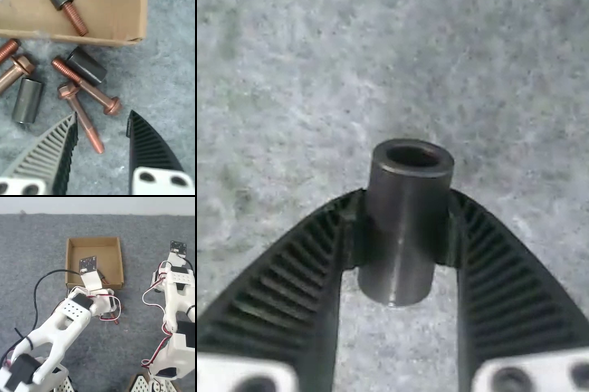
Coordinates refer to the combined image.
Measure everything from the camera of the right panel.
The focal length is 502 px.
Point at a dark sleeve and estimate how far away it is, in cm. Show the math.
Location: (406, 230)
Edge pixels: (397, 304), (413, 139)
Span in the image = √((413 - 397)² + (304 - 139)²) = 166 px
True span ≈ 4.0 cm
Depth = focal length · true span / span in the image = 502 · 4.0 / 166 = 12.1 cm
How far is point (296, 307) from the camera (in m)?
0.09
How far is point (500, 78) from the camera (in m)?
0.14
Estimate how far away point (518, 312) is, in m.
0.09
